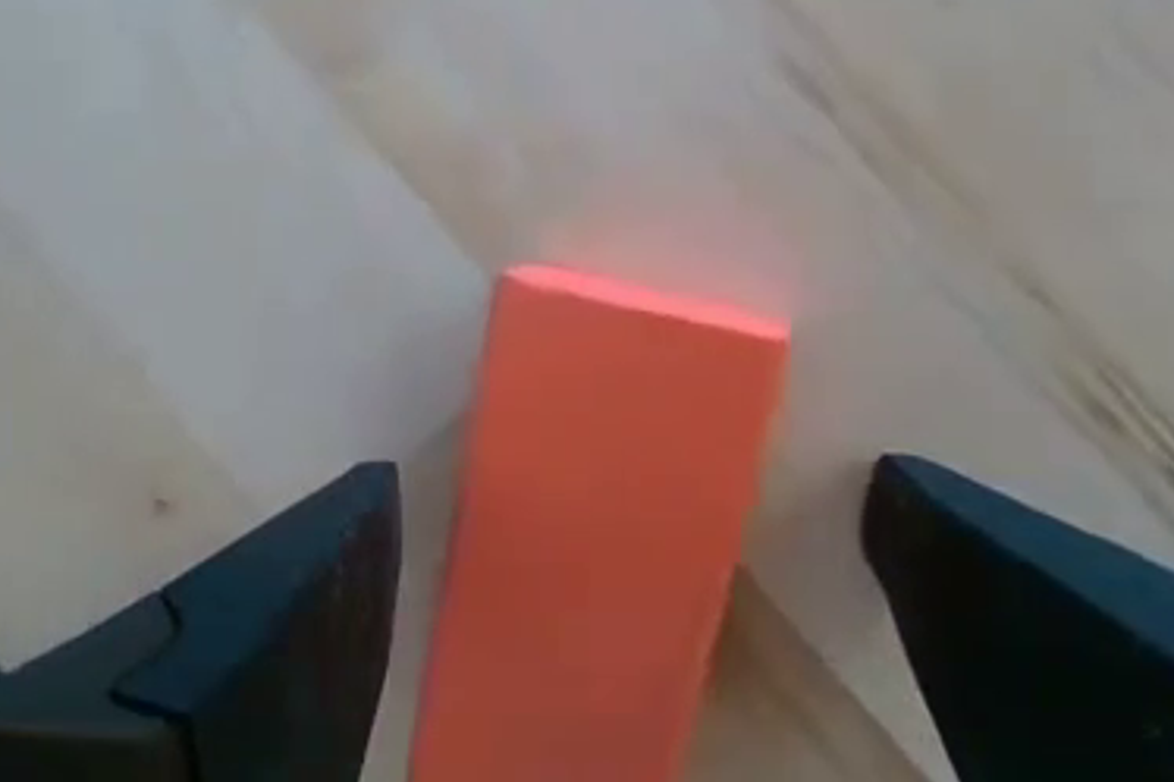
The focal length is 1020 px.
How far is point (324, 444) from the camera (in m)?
0.114
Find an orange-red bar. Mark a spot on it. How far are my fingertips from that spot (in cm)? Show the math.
Where the fingertips would meet: pixel (658, 500), depth ~ 10.9 cm
Orange-red bar: pixel (601, 573), depth ~ 9.4 cm
Forward = object depth - fingertip depth = 9.4 - 10.9 = -1.5 cm
Right of the fingertips ~ -0.7 cm
Down from the fingertips ~ 0.4 cm
Straight-line distance = sqrt(forward**2 + right**2 + down**2) = sqrt((-1.5)**2 + (-0.7)**2 + 0.4**2) = 1.7 cm
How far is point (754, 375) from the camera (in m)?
0.089
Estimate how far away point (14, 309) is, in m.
0.121
